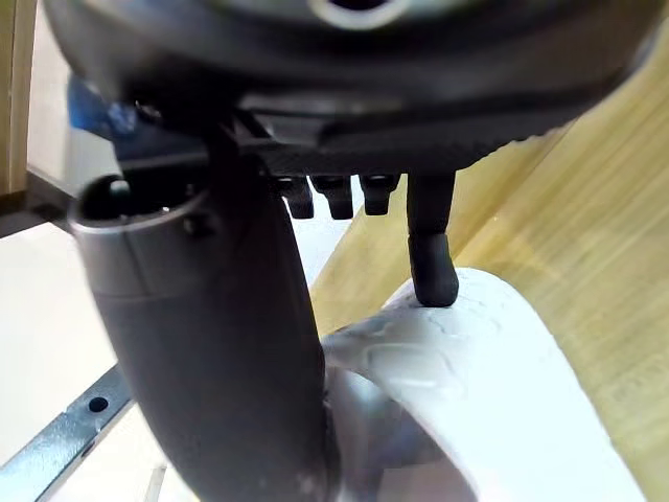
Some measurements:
Query: How far into the scene is point (x=343, y=456), counting from the camera, in inches?
Result: Approximately 4 in.
Query: Distance from camera to point (x=190, y=61): does it exceed 1.3 in? Answer yes or no.
Result: Yes
Query: Find the depth of point (x=457, y=346). Report lengths in inches.
Result: 3 in or so.
